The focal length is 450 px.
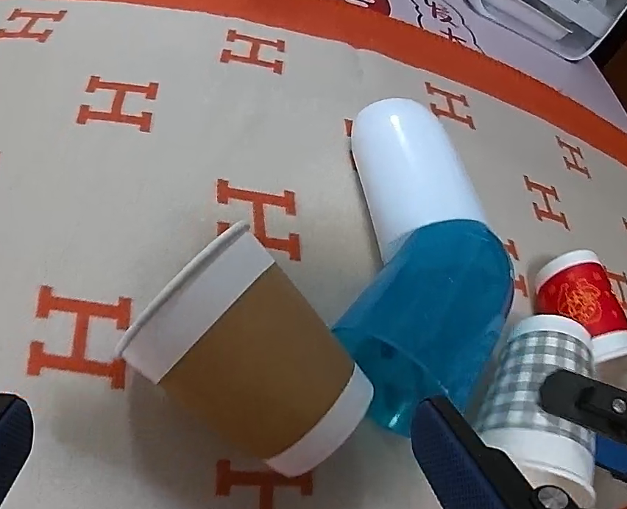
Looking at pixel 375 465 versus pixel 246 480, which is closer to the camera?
pixel 246 480

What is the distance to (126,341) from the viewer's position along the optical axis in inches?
5.71

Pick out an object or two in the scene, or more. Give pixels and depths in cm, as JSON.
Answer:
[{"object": "white tumbler", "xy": [417, 170], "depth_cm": 23.6}, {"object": "blue tumbler", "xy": [431, 317], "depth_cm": 18.4}, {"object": "brown-sleeved paper cup", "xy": [248, 353], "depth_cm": 15.0}]

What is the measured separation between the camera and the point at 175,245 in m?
0.221

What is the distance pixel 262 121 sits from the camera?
28.3 cm

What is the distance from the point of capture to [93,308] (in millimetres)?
191

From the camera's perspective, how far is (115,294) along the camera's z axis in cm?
19.9

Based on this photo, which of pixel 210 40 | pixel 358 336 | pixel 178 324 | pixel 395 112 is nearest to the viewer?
pixel 178 324

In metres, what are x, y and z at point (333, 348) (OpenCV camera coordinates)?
(0.008, 0.035, 0.169)

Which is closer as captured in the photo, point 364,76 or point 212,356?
point 212,356

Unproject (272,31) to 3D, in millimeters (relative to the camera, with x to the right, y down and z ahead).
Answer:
(-26, -181, 337)

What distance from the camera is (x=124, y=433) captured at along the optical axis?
0.565 feet

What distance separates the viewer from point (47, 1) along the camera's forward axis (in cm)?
27.8

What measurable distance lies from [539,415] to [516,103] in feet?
1.180

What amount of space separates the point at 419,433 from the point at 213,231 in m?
0.159

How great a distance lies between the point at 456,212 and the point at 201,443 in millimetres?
166

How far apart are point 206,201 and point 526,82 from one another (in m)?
0.427

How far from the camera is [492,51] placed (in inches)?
18.82
